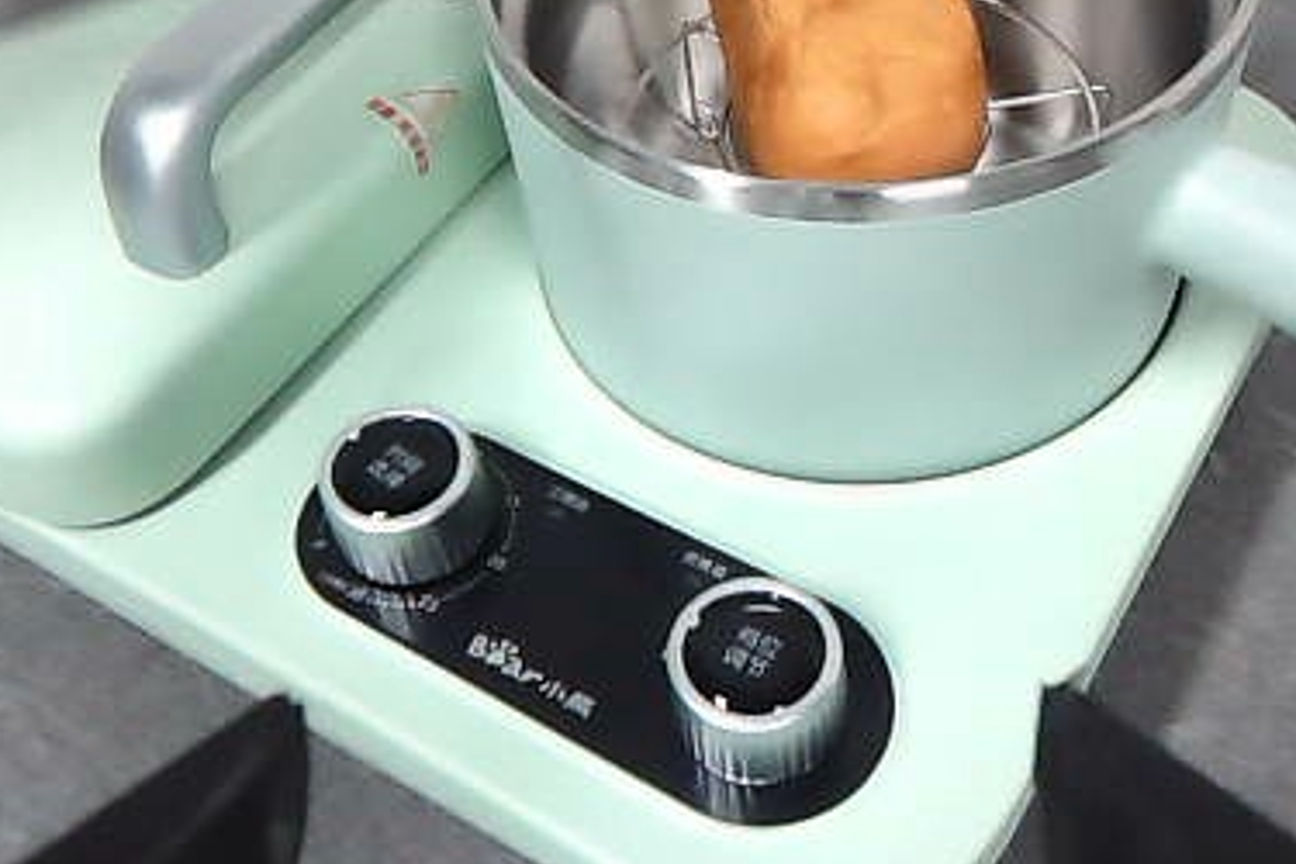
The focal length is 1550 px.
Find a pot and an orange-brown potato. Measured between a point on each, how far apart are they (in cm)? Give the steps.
Pot: pixel (883, 285), depth ~ 28.5 cm
Orange-brown potato: pixel (844, 22), depth ~ 30.6 cm
Gap across the image ~ 5.3 cm
Depth gap = 30.6 - 28.5 = 2.1 cm
Straight-line distance = sqrt(gap across the image**2 + depth gap**2) = sqrt(5.3**2 + 2.1**2) = 5.7 cm
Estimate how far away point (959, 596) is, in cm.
31.4
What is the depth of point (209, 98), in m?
0.328
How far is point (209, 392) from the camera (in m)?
0.340
